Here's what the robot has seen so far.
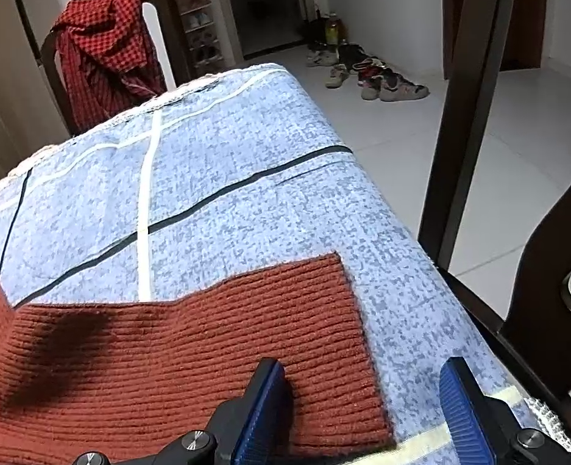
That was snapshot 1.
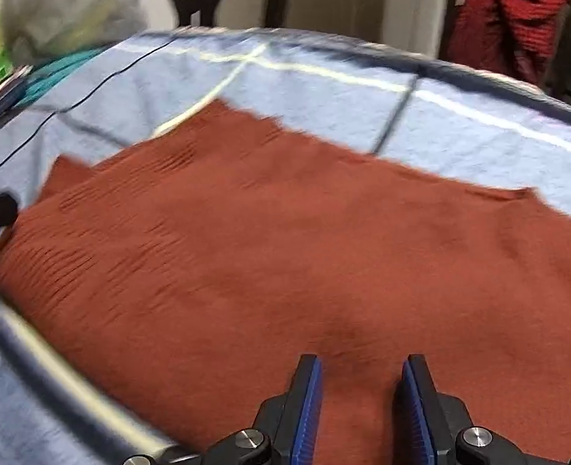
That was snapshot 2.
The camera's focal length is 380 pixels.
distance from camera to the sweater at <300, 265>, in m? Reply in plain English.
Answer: The camera is 0.15 m from the sweater at <300, 265>.
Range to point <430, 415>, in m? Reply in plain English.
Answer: Depth: 0.08 m.
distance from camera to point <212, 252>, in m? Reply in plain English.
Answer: Roughly 0.16 m from the viewpoint.
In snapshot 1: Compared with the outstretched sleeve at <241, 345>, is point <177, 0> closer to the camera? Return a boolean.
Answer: false
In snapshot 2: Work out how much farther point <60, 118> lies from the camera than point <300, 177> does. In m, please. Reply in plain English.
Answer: Point <60, 118> sits 0.11 m further back.
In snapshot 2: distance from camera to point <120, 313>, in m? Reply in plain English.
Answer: 0.14 m or so.
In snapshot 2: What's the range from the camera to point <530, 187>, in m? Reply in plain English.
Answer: Estimated at 0.19 m.
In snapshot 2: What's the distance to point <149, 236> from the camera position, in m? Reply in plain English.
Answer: Roughly 0.17 m.
